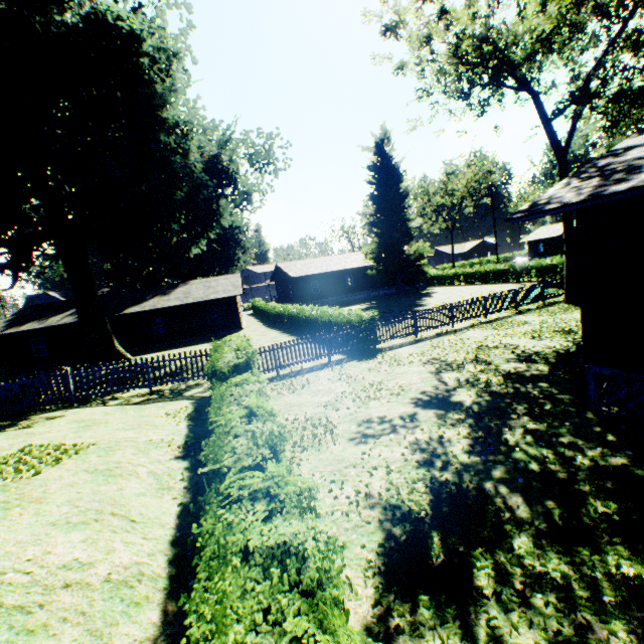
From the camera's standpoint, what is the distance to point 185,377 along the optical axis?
1284cm

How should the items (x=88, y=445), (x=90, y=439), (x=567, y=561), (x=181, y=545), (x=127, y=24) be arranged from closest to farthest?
(x=567, y=561), (x=181, y=545), (x=88, y=445), (x=90, y=439), (x=127, y=24)

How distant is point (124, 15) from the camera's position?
1454 centimetres

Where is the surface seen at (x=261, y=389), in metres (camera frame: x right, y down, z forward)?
(-1.28, 1.43, 6.76)

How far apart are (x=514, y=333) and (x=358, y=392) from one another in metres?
8.69

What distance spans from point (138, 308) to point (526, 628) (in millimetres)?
32444

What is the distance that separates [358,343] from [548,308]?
39.1 ft

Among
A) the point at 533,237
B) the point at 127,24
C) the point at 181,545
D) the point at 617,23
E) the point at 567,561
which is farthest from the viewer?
the point at 533,237

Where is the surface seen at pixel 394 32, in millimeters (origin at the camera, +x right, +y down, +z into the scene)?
(3983, -15793, 17578)

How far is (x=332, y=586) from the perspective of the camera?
2.33 m

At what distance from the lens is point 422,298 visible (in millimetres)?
34406

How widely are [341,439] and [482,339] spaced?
967cm

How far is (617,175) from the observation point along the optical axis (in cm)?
572

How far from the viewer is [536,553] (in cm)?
407

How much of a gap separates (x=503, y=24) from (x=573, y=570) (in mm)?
23209

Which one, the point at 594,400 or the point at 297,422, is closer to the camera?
the point at 594,400

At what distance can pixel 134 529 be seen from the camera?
4977 mm

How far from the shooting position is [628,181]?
513 centimetres

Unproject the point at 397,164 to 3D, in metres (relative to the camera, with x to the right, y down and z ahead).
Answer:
(9.17, -19.01, 38.88)

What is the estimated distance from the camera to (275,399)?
11172 mm

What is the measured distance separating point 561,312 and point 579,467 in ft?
47.7

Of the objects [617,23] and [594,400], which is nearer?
[594,400]

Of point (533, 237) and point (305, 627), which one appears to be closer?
point (305, 627)
